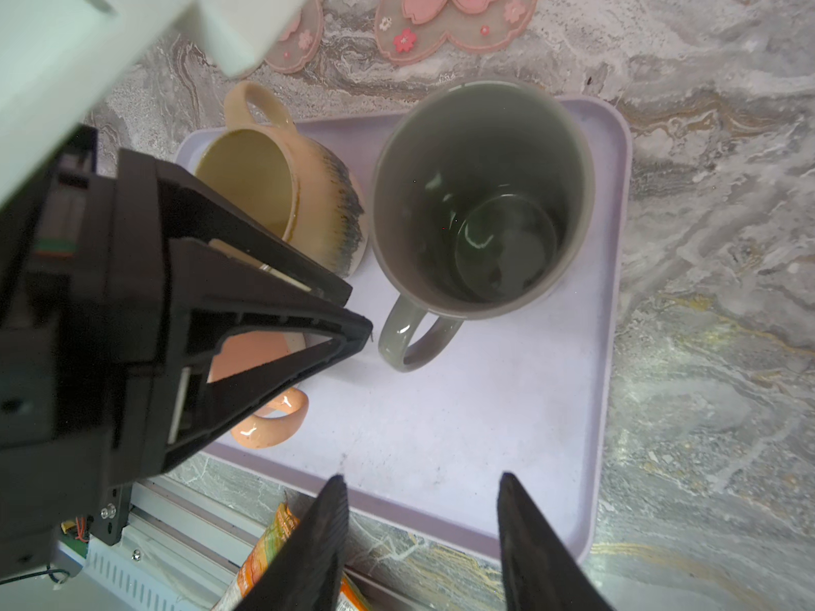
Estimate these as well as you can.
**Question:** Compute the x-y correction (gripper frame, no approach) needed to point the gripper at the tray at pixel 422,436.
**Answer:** right: 0.4 cm, down: 10.4 cm

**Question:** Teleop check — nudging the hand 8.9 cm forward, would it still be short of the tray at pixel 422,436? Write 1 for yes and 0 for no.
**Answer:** 1

